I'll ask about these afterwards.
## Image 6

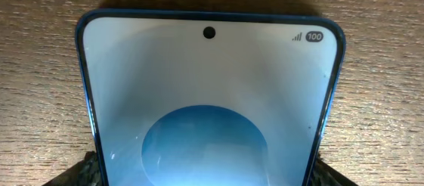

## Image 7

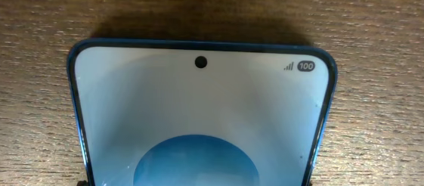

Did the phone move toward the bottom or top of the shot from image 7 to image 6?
top
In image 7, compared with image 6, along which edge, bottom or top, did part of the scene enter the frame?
top
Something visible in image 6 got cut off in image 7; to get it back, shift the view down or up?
down
